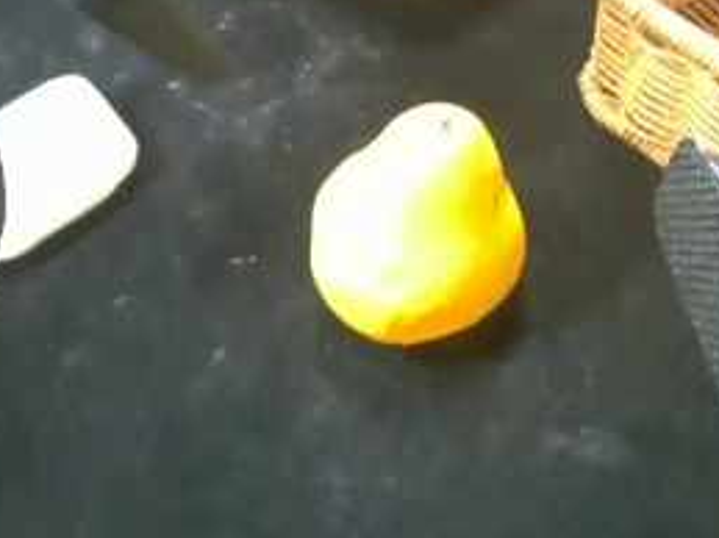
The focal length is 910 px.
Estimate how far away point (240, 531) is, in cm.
29.6
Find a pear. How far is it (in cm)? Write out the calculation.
Position in the image: (417, 223)
Edges: (313, 282), (510, 184)
Size in pixels = √((510 − 313)² + (282 − 184)²) = 220 px
Physical size ≈ 7.2 cm
Distance = focal length × physical size / size in pixels = 910 × 7.2 / 220 = 29.8 cm
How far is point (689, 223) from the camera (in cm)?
12.0
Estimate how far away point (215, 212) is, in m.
0.37
